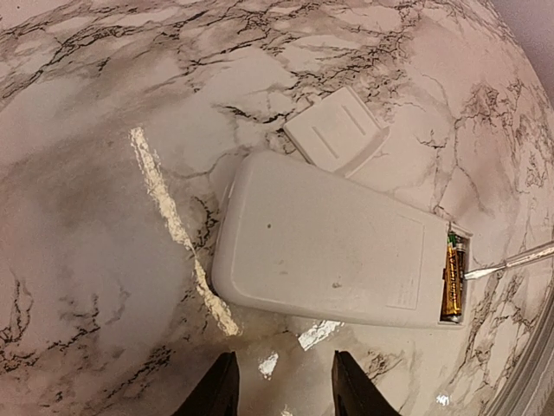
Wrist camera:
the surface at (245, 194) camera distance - 3.6 in
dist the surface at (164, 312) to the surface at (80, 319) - 1.2 in
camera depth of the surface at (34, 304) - 2.9 in
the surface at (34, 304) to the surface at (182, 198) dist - 2.7 in
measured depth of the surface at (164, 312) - 3.6 in
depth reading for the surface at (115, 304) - 3.4 in
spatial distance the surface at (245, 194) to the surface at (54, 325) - 3.2 in
